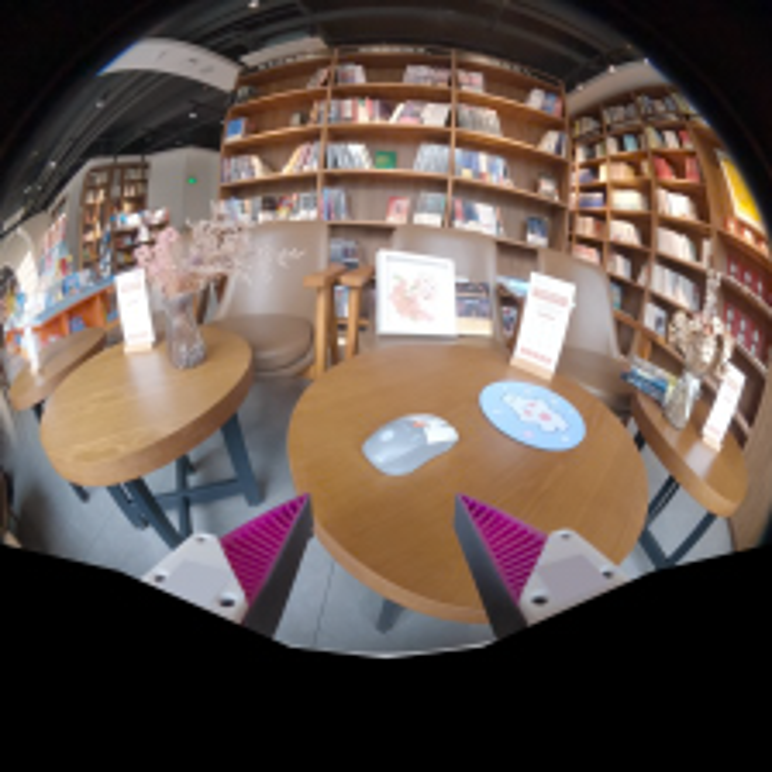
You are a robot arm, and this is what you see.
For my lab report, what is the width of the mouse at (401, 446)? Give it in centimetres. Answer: It's about 5.8 centimetres across.
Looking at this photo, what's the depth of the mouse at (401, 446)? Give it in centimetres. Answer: 34.4 centimetres.
